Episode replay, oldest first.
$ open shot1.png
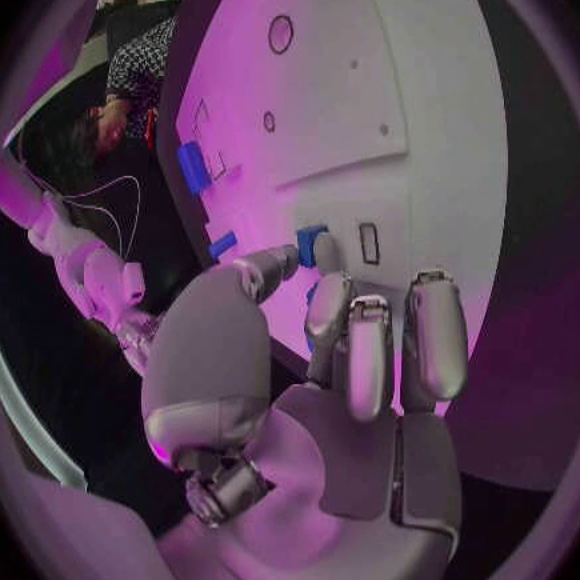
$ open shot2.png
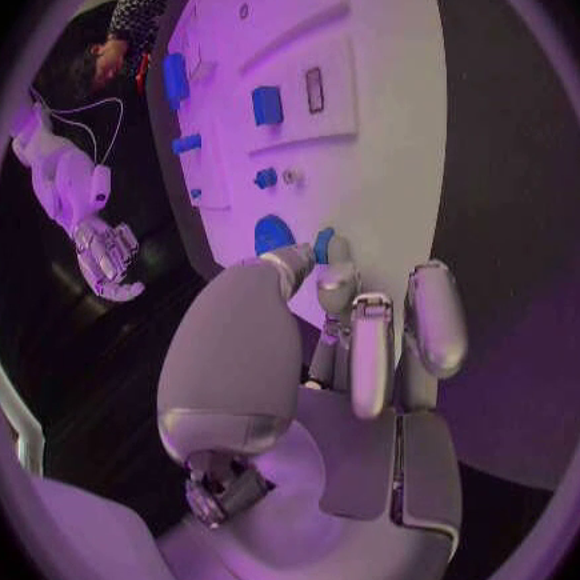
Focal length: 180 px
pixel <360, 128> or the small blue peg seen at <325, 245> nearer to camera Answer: Pixel <360, 128>.
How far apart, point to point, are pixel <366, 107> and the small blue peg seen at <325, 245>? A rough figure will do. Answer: 82 mm.
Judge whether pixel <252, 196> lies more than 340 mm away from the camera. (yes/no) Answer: No.
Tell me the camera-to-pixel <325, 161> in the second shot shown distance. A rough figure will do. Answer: 118 mm.
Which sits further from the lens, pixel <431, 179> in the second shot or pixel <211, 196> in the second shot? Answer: Pixel <211, 196> in the second shot.
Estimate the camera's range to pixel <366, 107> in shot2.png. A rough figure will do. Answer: 80 mm.
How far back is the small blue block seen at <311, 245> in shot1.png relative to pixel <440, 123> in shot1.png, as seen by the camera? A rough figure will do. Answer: 77 mm.
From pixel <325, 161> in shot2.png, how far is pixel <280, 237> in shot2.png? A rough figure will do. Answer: 76 mm.
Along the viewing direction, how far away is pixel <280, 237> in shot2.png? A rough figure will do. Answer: 177 mm.
